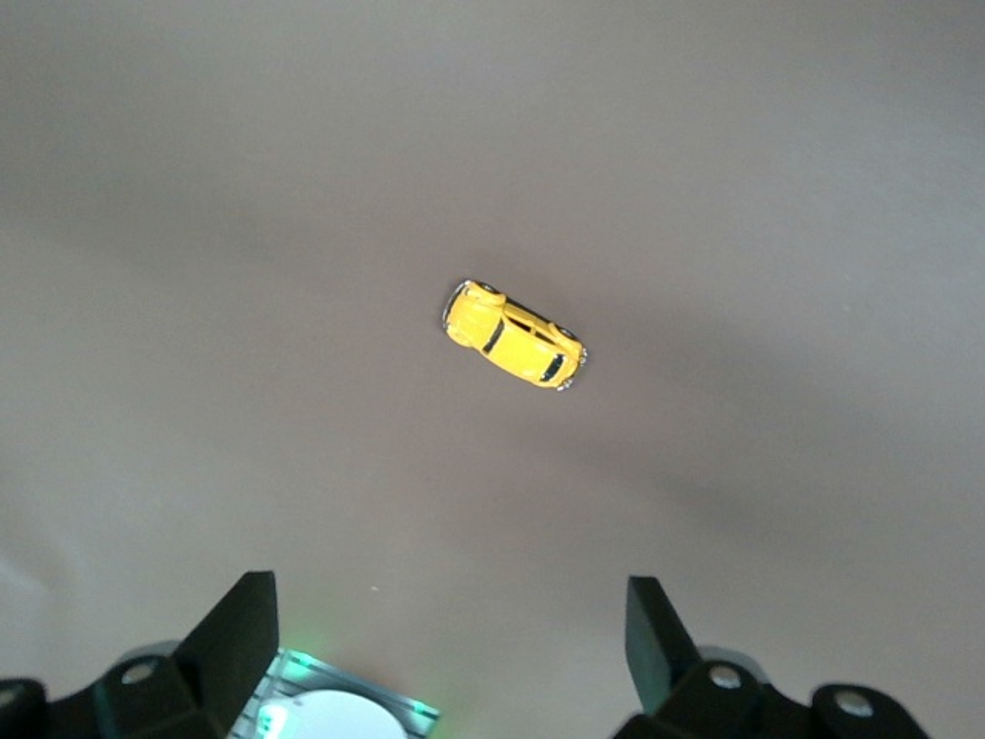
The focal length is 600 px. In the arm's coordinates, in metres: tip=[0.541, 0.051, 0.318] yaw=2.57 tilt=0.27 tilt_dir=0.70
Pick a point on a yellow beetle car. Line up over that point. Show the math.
Yellow beetle car: at (520, 342)
Spot straight below the gripper: (509, 305)
Error right in the picture ~ 0.009 m
Error up in the picture ~ -0.023 m
Picture right, in the arm's axes = (cos(yaw), sin(yaw)) = (cos(2.57), sin(2.57)) = (-0.841, 0.541)
Picture up, in the arm's axes = (-sin(yaw), cos(yaw)) = (-0.541, -0.841)
Move = error right * picture right + error up * picture up = 0.009 * (-0.841, 0.541) + (-0.023) * (-0.541, -0.841) = (0.005, 0.024) m
New position = tip + move = (0.541, 0.051) + (0.005, 0.024) = (0.546, 0.075) m
Length of the move = sqrt(0.005**2 + 0.024**2) = 0.025 m
Already lined up (within 0.02 m)? 0.025 >= 0.02, so no
